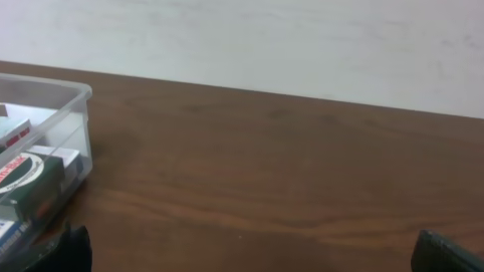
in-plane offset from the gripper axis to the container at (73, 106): Left: 18 centimetres, down: 4 centimetres
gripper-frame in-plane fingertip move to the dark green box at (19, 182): Left: 20 centimetres, down: 8 centimetres
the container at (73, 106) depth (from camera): 33 centimetres
